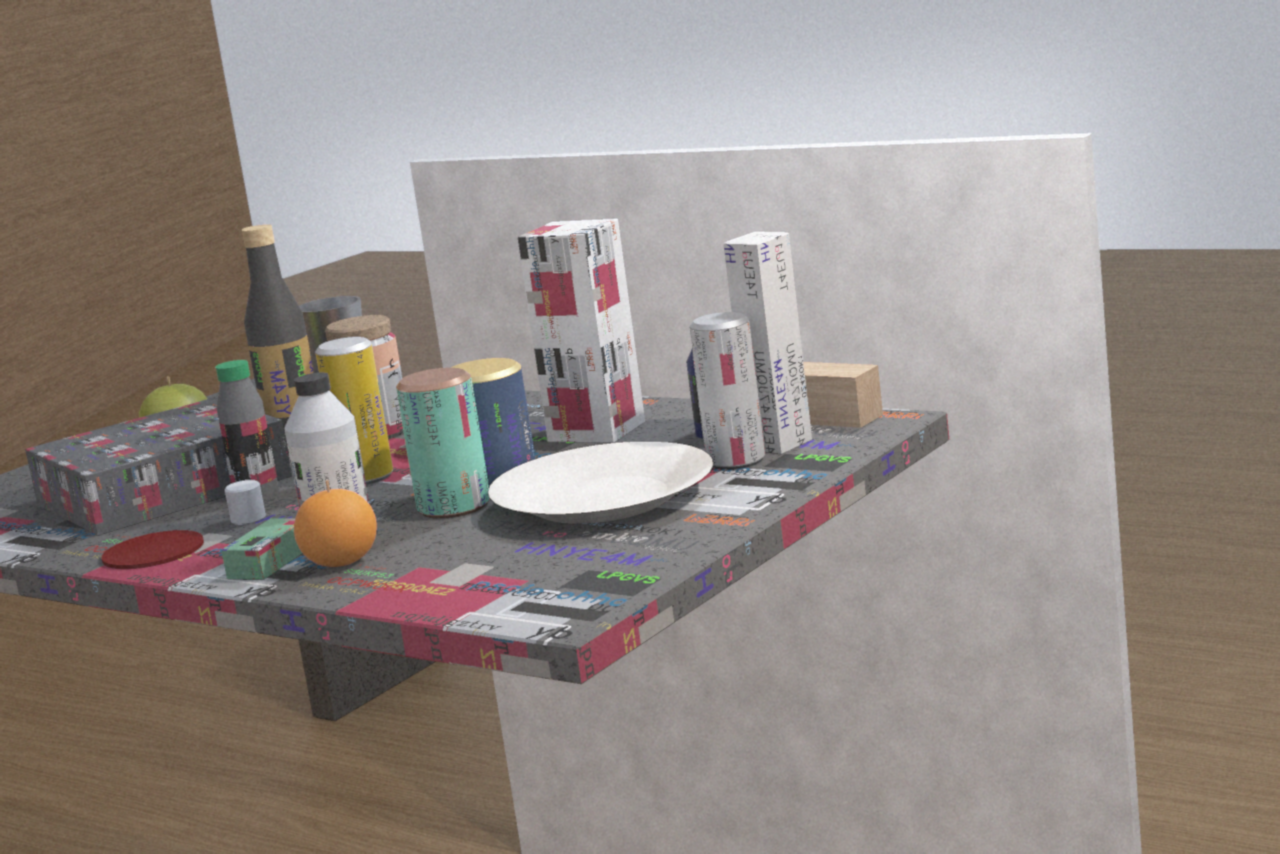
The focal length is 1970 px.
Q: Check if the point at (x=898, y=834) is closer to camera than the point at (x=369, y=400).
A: No
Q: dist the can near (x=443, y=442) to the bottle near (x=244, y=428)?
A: approx 24cm
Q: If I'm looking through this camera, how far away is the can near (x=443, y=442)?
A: About 171cm from the camera.
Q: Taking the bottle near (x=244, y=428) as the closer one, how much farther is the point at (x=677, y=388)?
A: About 61cm.
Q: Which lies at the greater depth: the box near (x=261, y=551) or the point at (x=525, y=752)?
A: My answer is the point at (x=525, y=752).
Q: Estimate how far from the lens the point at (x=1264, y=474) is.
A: Depth: 406cm.
